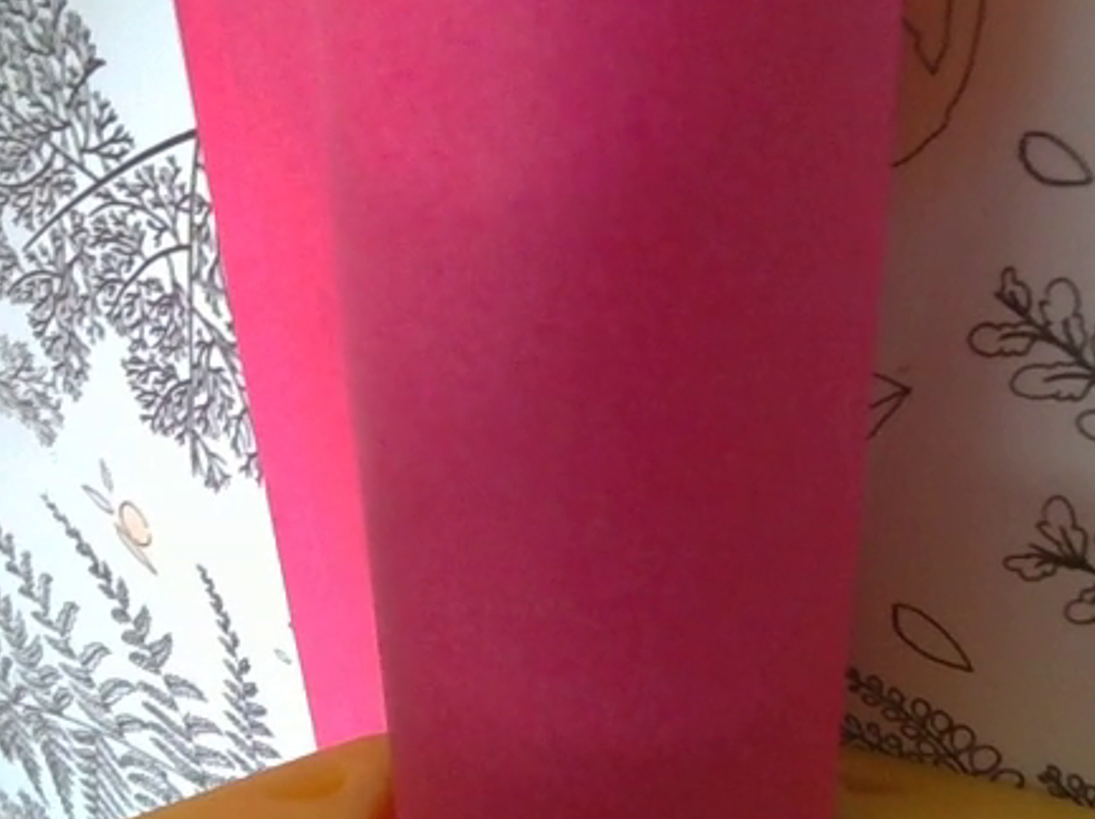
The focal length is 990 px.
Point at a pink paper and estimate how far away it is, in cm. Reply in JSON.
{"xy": [605, 16], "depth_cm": 4.9}
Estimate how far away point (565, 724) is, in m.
0.063
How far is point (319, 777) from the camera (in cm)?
7.9
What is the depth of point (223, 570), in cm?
13.8
